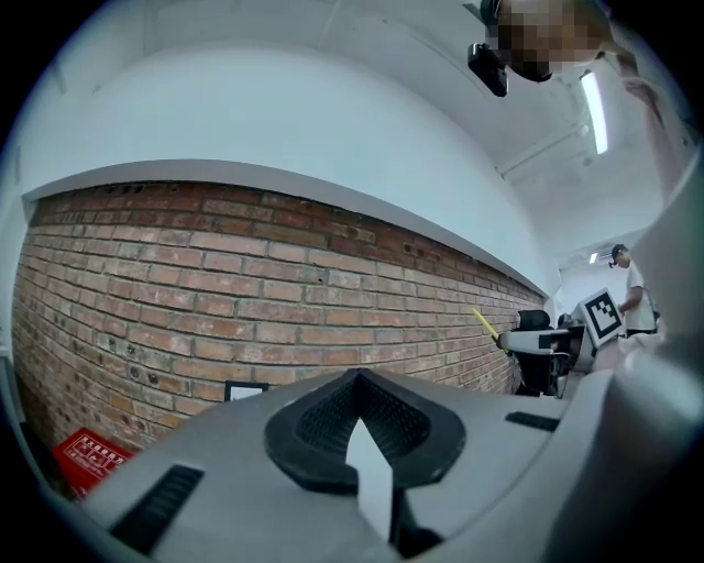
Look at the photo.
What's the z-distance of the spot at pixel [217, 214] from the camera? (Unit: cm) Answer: 39.5
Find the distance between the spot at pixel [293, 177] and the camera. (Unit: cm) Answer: 38.3
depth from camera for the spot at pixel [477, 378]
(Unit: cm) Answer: 71.5
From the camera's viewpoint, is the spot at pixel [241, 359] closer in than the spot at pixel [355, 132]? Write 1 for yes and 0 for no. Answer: 1
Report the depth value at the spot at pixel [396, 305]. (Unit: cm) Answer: 58.0
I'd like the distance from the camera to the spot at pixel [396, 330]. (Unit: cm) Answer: 56.0
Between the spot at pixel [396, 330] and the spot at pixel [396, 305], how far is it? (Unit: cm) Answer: 9.0
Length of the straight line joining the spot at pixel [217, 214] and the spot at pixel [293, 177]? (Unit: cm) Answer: 26.1
